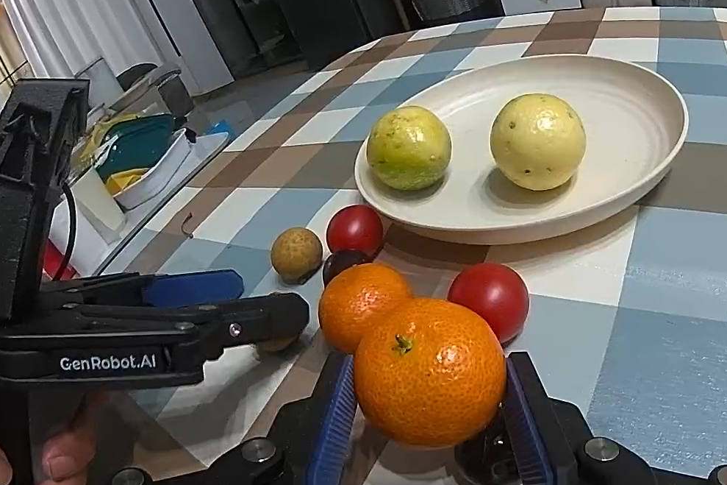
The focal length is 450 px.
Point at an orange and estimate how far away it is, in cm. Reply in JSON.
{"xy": [428, 368], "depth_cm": 11.1}
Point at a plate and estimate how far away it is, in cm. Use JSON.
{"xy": [633, 115], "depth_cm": 28.4}
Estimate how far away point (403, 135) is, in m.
0.263
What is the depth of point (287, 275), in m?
0.264
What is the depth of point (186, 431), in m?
0.210
